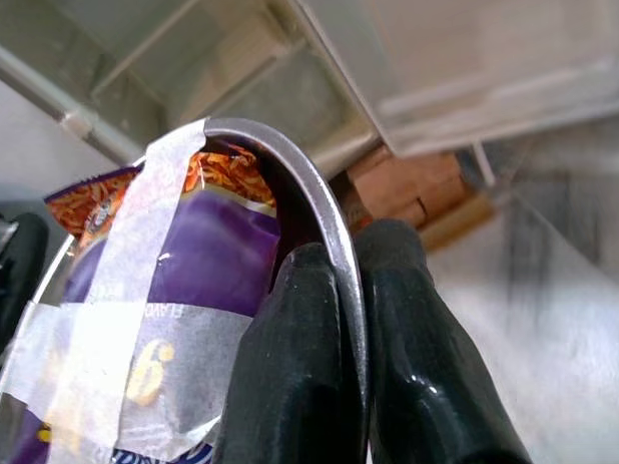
<question>Between point column 571, row 39 and the purple snack packet at column 179, row 292, which is nearer the lens?</question>
<answer>purple snack packet at column 179, row 292</answer>
<question>What's farther from the viewpoint: point column 486, row 104 or point column 0, row 282?</question>
<answer>point column 0, row 282</answer>
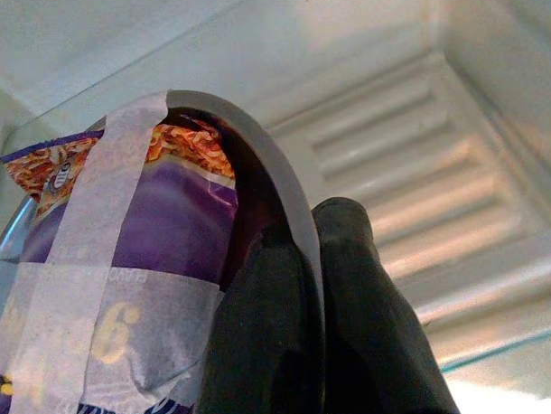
<question>Between the purple snack packet at column 157, row 220 and point column 345, row 110, which is nearer the lens?</question>
<answer>purple snack packet at column 157, row 220</answer>
<question>What's farther from the viewpoint: point column 170, row 355 or point column 288, row 8?</question>
<answer>point column 288, row 8</answer>
